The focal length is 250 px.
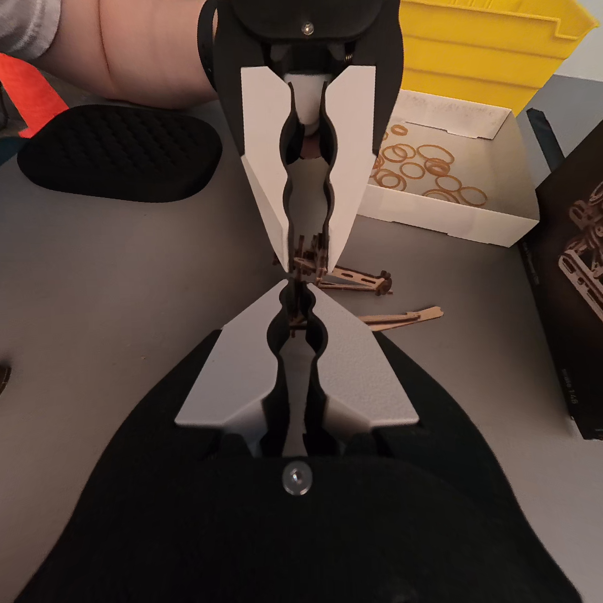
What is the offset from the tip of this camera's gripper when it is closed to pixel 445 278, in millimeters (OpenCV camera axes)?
(126, -7, 65)

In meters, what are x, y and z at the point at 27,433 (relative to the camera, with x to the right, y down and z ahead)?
(-0.161, 0.078, 0.149)

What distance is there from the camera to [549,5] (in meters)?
0.296

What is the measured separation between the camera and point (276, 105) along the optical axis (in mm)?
127

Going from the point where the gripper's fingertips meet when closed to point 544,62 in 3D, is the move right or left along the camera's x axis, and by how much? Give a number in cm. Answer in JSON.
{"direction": "right", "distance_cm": 24.9}

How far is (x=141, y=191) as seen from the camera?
235mm

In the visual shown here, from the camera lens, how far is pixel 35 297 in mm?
190

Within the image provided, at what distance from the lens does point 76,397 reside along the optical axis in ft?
0.524

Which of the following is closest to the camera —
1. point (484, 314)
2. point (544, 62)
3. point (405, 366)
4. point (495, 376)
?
point (405, 366)

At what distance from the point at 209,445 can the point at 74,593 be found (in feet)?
0.088

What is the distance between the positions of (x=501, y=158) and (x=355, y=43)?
25.9 centimetres

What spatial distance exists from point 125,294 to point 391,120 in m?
0.368

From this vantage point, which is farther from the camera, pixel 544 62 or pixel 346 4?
pixel 544 62

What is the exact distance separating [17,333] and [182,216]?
0.483ft

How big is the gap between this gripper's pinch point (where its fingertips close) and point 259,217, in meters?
0.117

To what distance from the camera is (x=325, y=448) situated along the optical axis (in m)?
0.154

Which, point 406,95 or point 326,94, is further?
point 406,95

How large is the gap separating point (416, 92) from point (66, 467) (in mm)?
461

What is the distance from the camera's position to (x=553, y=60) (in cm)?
25.5

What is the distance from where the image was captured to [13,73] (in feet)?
3.662

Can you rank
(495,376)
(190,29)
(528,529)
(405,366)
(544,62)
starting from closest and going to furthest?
(528,529) → (405,366) → (495,376) → (190,29) → (544,62)

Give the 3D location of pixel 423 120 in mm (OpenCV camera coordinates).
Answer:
(155, -230, 321)

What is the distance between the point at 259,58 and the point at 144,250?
164 millimetres

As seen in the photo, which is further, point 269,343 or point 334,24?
point 334,24

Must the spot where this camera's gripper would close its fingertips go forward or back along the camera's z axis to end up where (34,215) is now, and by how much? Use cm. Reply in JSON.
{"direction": "forward", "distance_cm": 7.4}

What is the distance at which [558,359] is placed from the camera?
182 mm

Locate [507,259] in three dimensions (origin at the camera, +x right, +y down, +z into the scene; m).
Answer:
(0.188, -0.038, 0.230)
